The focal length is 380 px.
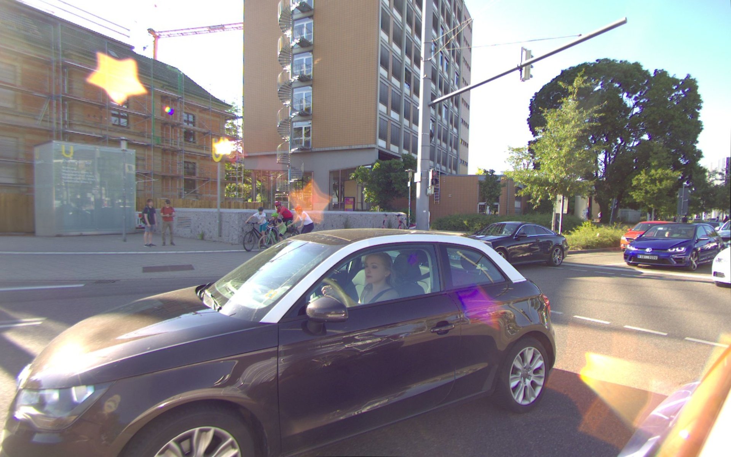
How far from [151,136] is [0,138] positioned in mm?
8631

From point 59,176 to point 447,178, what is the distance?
3126 cm

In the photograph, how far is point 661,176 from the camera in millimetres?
23899

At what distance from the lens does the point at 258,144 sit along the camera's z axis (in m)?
44.4

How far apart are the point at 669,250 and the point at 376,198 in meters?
25.3

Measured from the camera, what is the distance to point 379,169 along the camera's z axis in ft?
116

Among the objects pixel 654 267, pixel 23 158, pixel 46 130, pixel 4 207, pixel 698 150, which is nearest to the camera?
pixel 654 267

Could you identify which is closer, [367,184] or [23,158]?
[23,158]

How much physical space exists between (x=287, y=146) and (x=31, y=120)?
74.9 ft

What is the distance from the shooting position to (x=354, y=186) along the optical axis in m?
43.4

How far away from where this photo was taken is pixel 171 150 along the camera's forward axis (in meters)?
30.8

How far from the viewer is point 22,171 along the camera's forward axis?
22820 mm

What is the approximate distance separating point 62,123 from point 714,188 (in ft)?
158

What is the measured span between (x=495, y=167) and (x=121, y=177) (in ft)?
87.0

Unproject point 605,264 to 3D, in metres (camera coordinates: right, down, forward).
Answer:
(7.92, 1.27, 12.24)

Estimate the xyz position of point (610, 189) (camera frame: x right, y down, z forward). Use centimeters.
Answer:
(2821, -373, 4266)

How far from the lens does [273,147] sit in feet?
142

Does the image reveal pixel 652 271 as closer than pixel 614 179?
Yes

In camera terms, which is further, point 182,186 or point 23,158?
point 182,186

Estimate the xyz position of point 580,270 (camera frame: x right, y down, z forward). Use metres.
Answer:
(6.29, 1.28, 10.81)

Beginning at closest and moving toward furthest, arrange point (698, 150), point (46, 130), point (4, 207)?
point (4, 207), point (46, 130), point (698, 150)

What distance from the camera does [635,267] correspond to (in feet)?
37.9

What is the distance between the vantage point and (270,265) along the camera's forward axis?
323cm
